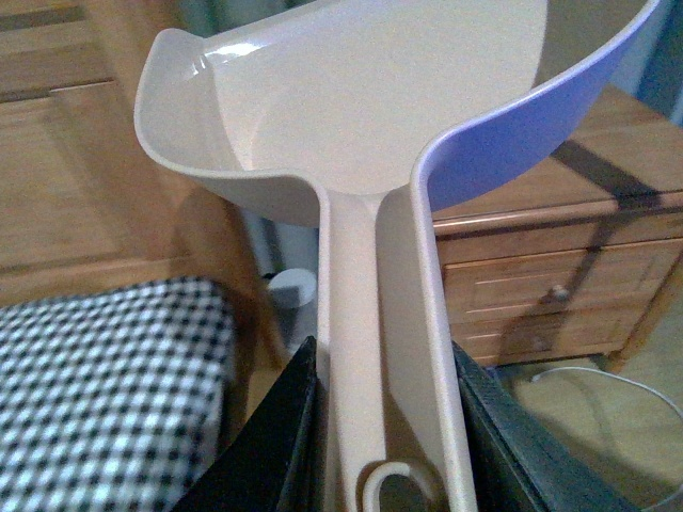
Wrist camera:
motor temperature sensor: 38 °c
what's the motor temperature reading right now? the motor temperature is 38 °c.
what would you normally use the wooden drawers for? storing things
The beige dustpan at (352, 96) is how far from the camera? 222 mm.
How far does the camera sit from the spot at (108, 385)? 424 mm.
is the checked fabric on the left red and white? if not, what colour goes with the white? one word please black
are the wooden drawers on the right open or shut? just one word shut
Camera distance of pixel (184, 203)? 467 mm.
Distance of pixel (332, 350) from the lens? 89 mm.
